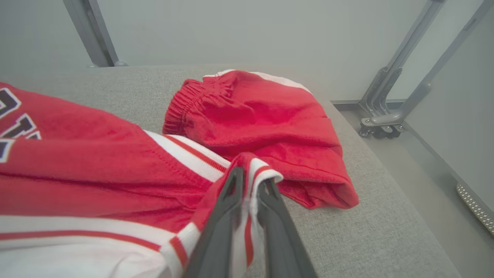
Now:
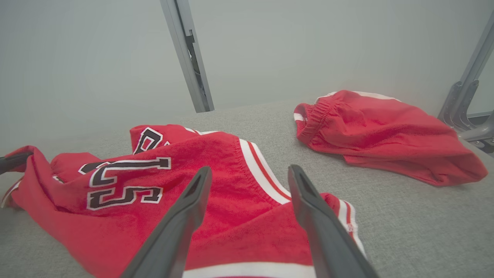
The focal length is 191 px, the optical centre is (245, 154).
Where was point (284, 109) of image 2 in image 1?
[180, 80]
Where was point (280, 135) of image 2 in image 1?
[153, 121]
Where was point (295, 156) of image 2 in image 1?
hidden
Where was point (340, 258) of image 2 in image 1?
on the gripper
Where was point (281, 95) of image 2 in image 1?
[207, 54]
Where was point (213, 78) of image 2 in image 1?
[112, 17]
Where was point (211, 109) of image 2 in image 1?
[115, 60]
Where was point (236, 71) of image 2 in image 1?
[144, 12]
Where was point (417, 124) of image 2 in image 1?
[301, 133]
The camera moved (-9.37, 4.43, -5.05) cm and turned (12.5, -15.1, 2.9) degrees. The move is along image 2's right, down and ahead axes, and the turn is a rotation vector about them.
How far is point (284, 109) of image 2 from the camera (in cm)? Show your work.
Match in image 1: (180, 80)
Lens distortion: small
Without the rotation = (180, 80) rotated by (-12.5, 15.1, -2.9) degrees = (233, 129)
Shift in x = 233 - 284 = -51 px
Pixels from centre = 233 - 245 = -12 px
Depth = (focal length * move right - pixels from centre * move ahead) / shift = (191 * (-9.37) - (-12) * (-5.05)) / (-51) = (-1789.67 - 60.6) / (-51) = -1850.27 / (-51) = 36.3 cm
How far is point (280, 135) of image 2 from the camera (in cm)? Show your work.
Match in image 1: (153, 121)
Lens distortion: small
Without the rotation = (153, 121) rotated by (-12.5, 15.1, -2.9) degrees = (210, 167)
Shift in x = 210 - 280 = -70 px
Pixels from centre = 210 - 245 = -35 px
Depth = (focal length * move right - pixels from centre * move ahead) / shift = (191 * (-9.37) - (-35) * (-5.05)) / (-70) = (-1789.67 - 176.75) / (-70) = -1966.42 / (-70) = 28.1 cm
